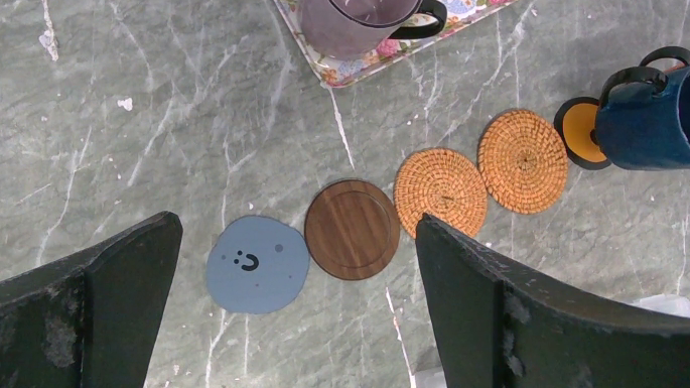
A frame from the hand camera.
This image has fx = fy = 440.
Query: Is the tool center point of the end effector to the left of the navy blue ceramic mug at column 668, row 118?
A) No
B) Yes
Result: B
Query: If the gripper were moved 0.13 m forward, would its fingertips pass beyond the navy blue ceramic mug?
A) Yes
B) No
Result: B
